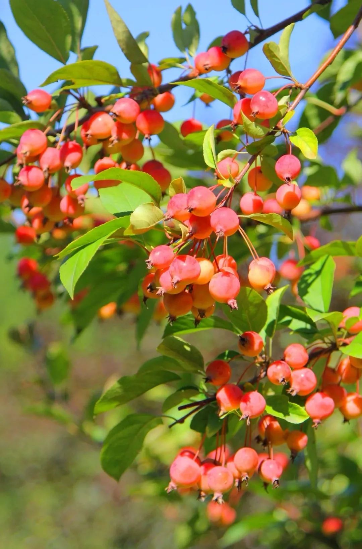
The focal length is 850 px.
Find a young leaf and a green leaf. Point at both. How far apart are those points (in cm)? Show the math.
Young leaf: pixel (132, 389), depth ~ 49.9 cm
Green leaf: pixel (124, 178), depth ~ 43.8 cm
Gap across the image ~ 11.7 cm
Depth gap = 49.9 - 43.8 = 6.1 cm
Straight-line distance = sqrt(gap across the image**2 + depth gap**2) = sqrt(11.7**2 + 6.1**2) = 13.2 cm
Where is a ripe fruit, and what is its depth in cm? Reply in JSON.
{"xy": [225, 288], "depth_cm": 40.4}
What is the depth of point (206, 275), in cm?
41.2
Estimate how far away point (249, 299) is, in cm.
46.2
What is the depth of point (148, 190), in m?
0.449
